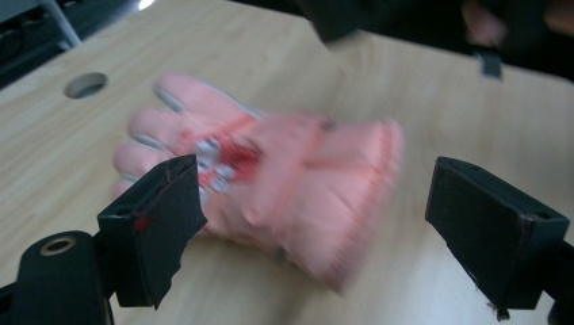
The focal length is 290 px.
i need the depth for the spot at pixel 400,287
A rough figure will do. Answer: 20 cm, roughly.
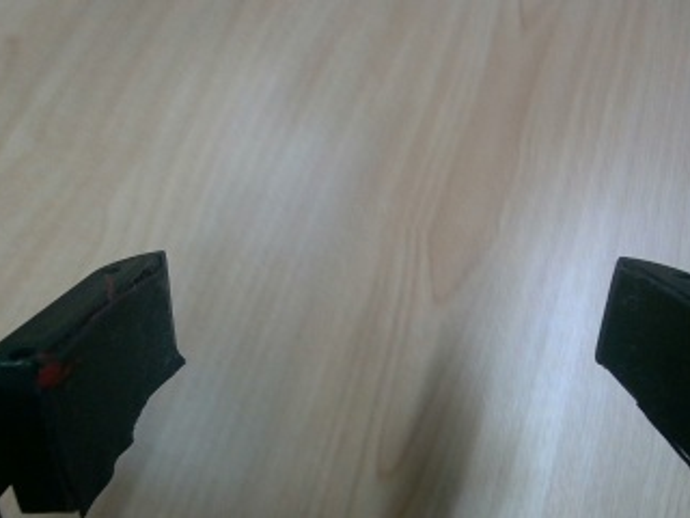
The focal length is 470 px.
i need the depth for the spot at pixel 145,454
A rough figure will do. Answer: 15 cm, roughly.
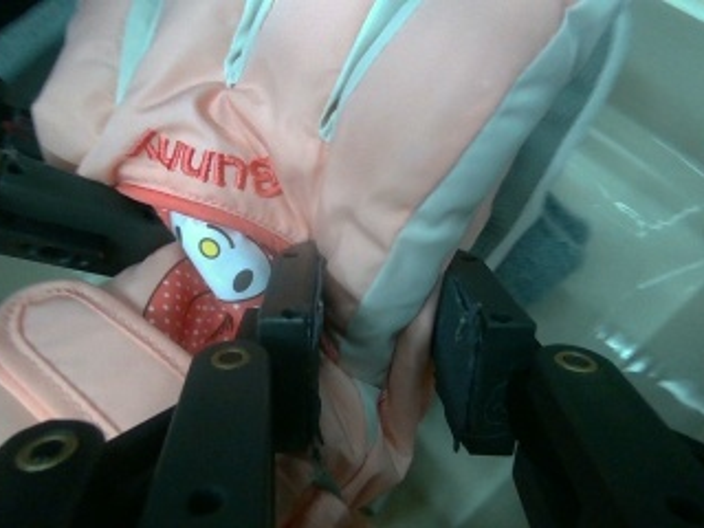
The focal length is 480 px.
i need the depth for the spot at pixel 432,148
A rough figure will do. Answer: 8 cm, roughly.
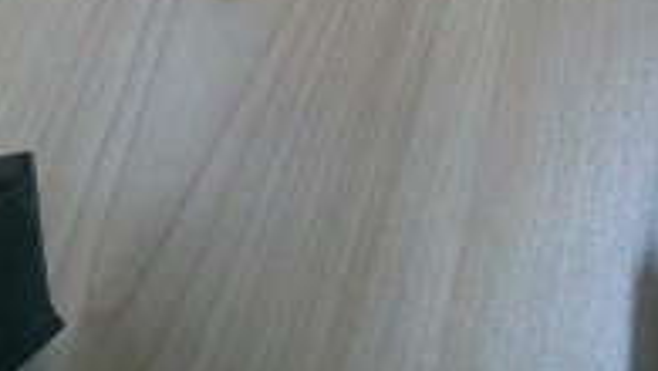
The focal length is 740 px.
i need the depth for the spot at pixel 254,42
A rough figure will do. Answer: 12 cm, roughly.
